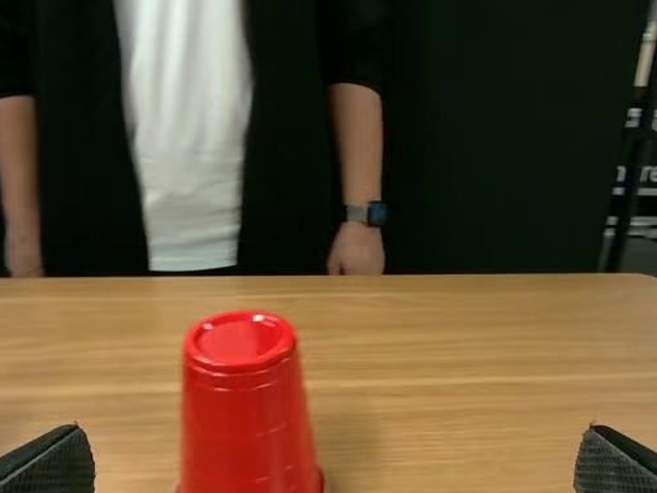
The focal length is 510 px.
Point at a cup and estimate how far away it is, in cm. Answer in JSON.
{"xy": [251, 487], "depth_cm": 27.6}
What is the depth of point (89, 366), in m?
0.455
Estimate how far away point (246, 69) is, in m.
0.617
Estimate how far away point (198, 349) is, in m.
0.273
